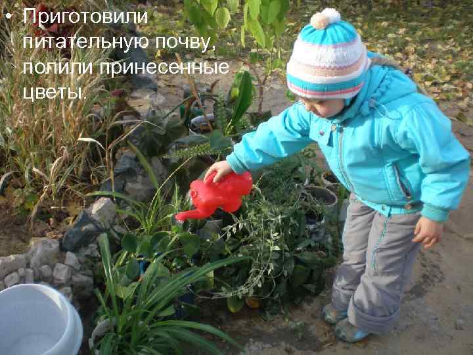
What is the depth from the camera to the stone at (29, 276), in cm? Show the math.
Opposite edges: (29, 268), (29, 283)
True size across the line of sight ≈ 5.7 cm
Size in the image = 283 − 268 = 15 px
Focal length ≈ 550 px
Distance = focal length × true size / size in the image = 550 × 5.7 / 15 = 209.0 cm
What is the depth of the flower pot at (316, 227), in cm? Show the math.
Opposite edges: (314, 213), (314, 241)
True size across the line of sight ≈ 12.8 cm
Size in the image = 241 − 213 = 28 px
Distance = focal length × true size / size in the image = 550 × 12.8 / 28 = 251.4 cm
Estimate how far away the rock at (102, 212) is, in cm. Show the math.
Opposite edges: (94, 201), (114, 221)
True size across the line of sight ≈ 12.5 cm
Size in the image = √((114 − 94)² + (221 − 201)²) = 28 px
Distance = focal length × true size / size in the image = 550 × 12.5 / 28 = 245.5 cm
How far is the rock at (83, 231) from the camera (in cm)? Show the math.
Opposite edges: (94, 218), (63, 250)
True size across the line of sight ≈ 18.9 cm
Size in the image = √((94 − 63)² + (250 − 218)²) = 45 px
Distance = focal length × true size / size in the image = 550 × 18.9 / 45 = 231.0 cm
